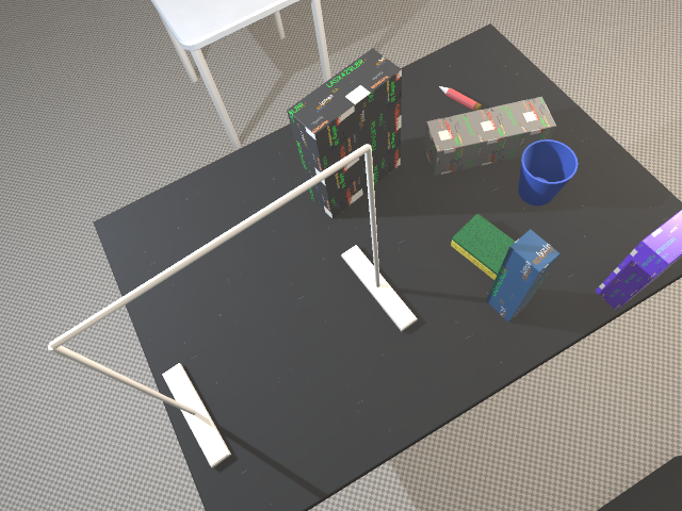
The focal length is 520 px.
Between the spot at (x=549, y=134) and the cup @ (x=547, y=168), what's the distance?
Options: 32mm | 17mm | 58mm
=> 58mm
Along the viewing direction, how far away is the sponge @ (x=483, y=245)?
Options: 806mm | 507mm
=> 806mm
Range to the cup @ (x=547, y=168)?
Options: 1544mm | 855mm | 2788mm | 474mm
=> 855mm
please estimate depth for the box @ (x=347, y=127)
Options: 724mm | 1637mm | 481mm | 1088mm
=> 724mm
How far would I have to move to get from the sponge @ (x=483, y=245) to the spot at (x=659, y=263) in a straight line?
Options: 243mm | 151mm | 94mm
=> 243mm
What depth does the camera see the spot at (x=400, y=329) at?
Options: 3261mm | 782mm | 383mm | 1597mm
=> 782mm
